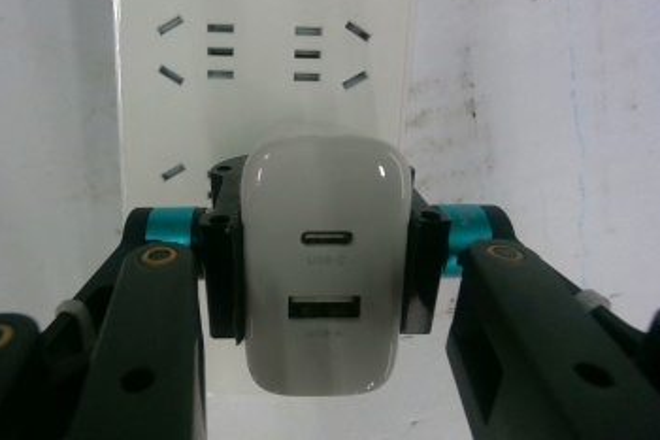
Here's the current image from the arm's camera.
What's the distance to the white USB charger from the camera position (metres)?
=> 0.083m
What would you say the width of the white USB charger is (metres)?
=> 0.033m
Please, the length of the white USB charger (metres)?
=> 0.058m
